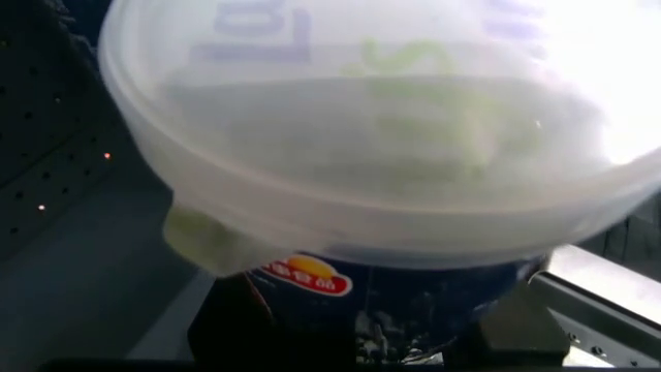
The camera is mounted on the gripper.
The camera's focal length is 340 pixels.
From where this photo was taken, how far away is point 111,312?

Close to 0.271 metres.

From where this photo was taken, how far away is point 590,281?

Close to 0.393 metres.

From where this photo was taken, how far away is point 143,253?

Close to 0.300 metres.

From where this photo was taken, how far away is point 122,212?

Close to 0.325 metres.

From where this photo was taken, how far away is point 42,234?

Close to 0.314 metres.

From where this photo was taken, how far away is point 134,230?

Close to 0.314 metres.

